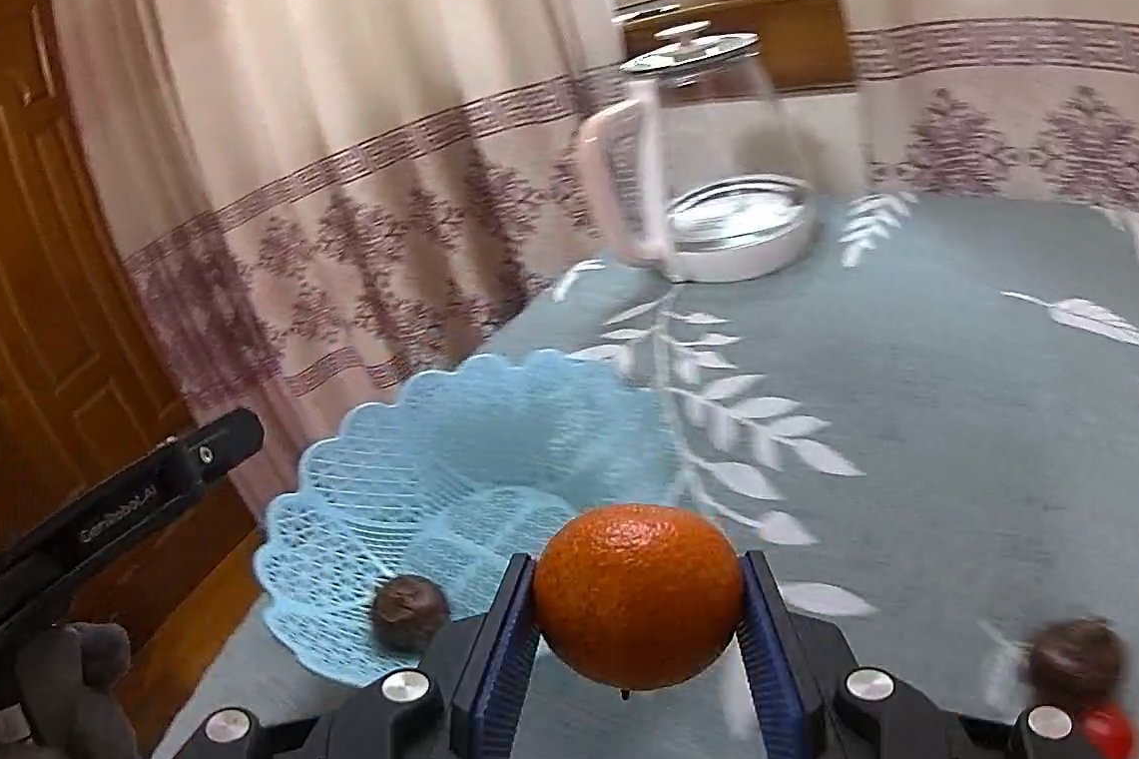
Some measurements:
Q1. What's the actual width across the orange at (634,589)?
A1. 37 millimetres.

